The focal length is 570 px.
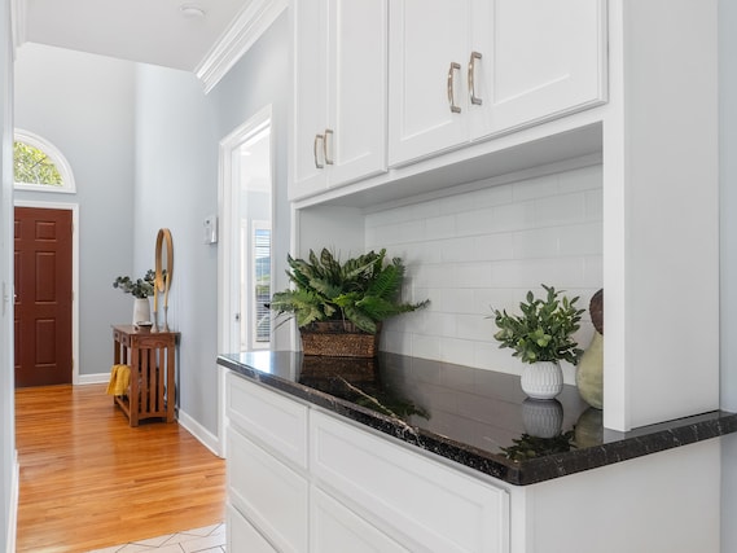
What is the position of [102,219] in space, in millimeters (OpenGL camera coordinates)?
(-3223, 691, -6786)

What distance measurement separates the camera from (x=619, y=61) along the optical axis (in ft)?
3.33

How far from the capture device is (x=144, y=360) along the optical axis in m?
4.75

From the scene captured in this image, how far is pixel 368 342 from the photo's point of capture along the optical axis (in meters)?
2.06

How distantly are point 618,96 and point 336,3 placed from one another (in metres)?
1.21

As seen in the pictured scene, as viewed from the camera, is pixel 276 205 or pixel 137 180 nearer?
pixel 276 205

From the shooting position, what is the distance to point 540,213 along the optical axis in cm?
160

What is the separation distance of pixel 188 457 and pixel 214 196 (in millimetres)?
1862

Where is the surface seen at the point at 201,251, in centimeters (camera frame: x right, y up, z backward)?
(-132, 19, -443)

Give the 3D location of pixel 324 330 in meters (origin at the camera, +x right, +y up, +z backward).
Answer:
(-0.16, -0.20, -2.06)

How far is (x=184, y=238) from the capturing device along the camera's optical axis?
4868 mm

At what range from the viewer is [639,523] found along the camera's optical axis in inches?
40.3

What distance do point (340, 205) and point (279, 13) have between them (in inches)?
57.0

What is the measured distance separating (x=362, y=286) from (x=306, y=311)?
22cm

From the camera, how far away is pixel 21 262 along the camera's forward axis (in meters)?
6.33

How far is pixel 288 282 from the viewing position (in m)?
2.87

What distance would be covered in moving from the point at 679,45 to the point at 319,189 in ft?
3.94

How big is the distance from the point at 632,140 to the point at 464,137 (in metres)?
0.41

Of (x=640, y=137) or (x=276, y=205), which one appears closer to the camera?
(x=640, y=137)

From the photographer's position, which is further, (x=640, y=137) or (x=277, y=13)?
(x=277, y=13)

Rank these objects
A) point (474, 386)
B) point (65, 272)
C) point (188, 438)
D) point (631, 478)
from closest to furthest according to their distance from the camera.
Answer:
point (631, 478) → point (474, 386) → point (188, 438) → point (65, 272)

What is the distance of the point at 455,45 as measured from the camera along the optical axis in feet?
4.50

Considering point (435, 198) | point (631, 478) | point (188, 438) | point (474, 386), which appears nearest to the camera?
point (631, 478)
